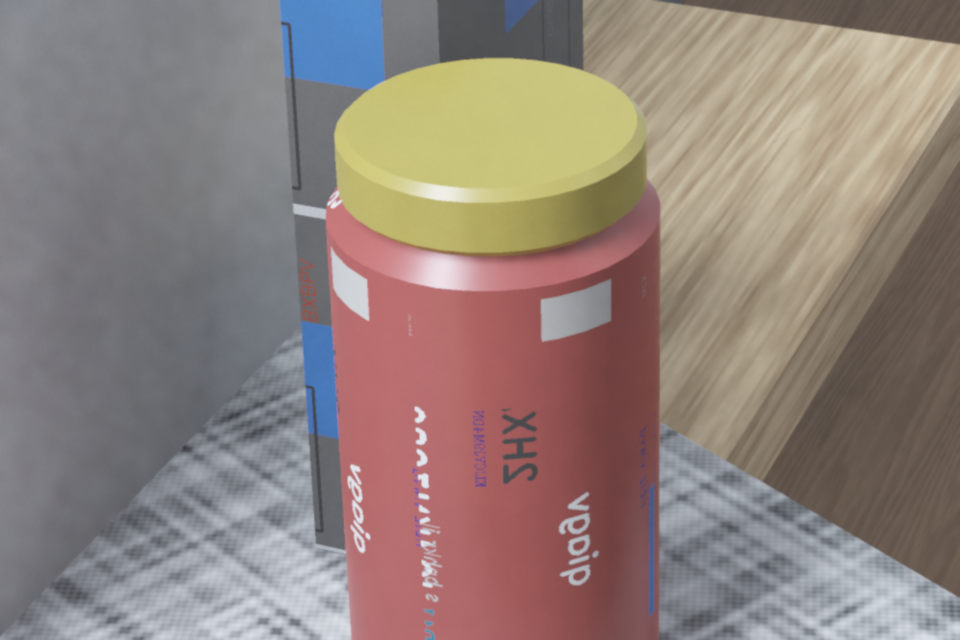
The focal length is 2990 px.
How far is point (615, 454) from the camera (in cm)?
61.3
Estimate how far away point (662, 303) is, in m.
0.820
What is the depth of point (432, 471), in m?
0.607
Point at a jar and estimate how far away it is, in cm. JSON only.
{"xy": [497, 356], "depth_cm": 59.0}
